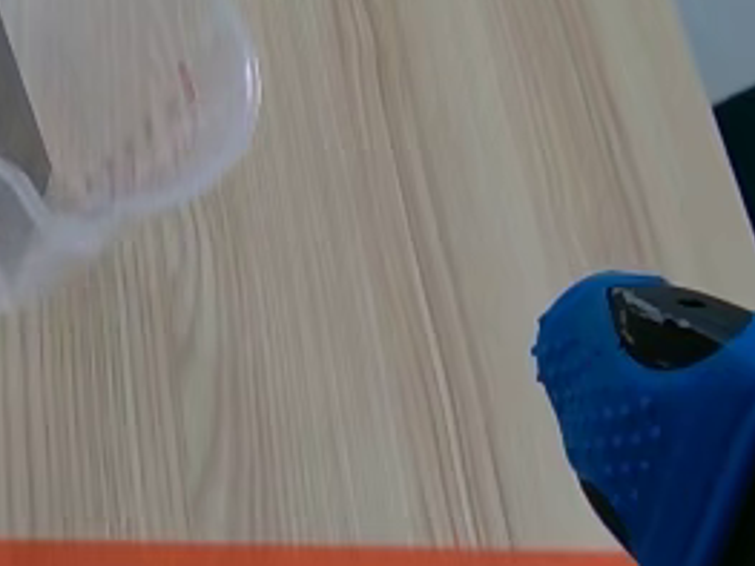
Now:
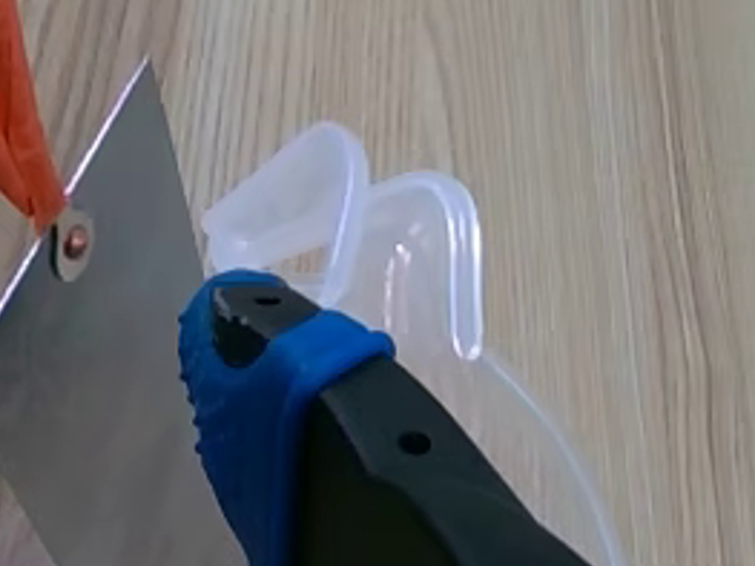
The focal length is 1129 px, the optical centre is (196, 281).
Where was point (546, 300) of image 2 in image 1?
out of view
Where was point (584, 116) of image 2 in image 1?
out of view
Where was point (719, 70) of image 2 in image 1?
out of view
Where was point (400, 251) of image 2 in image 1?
out of view
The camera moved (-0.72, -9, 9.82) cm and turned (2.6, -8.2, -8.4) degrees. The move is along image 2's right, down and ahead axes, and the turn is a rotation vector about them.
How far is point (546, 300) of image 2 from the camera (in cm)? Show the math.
Same point in image 1: out of view, so can't triangulate
Estimated depth ≈ 31.6 cm
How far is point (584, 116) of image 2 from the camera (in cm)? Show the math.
Same point in image 1: out of view, so can't triangulate
Estimated depth ≈ 35.4 cm
